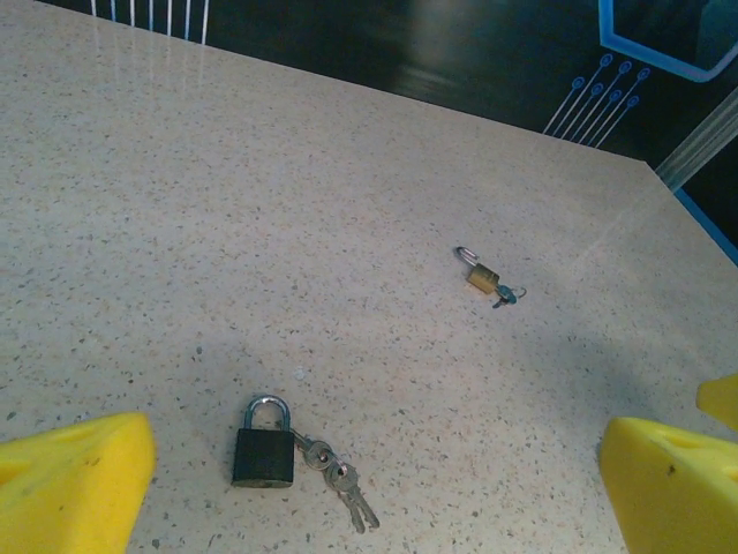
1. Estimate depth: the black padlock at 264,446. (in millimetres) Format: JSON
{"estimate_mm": 243}
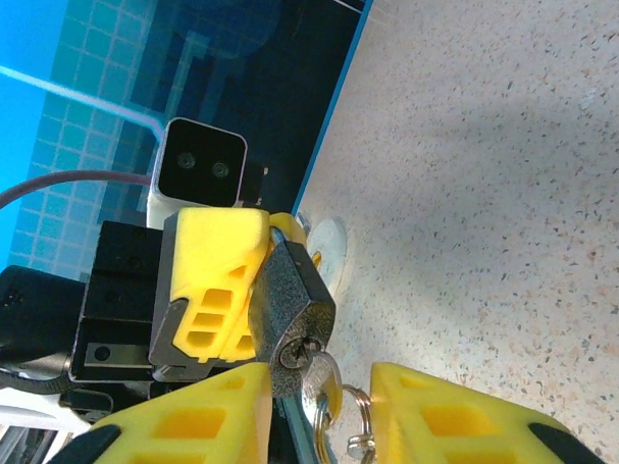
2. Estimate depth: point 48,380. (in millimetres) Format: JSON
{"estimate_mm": 215}
